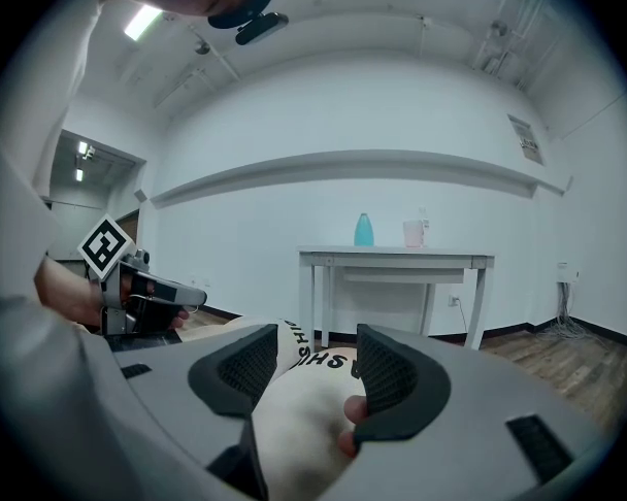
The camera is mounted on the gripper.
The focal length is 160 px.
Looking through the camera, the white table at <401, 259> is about 50.0cm away.
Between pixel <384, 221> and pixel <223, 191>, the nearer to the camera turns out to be pixel <384, 221>.
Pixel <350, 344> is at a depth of 107.5cm.
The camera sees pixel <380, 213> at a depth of 107.9cm.
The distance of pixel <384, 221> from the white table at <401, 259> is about 65.7cm.
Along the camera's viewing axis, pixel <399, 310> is 100.6cm out.
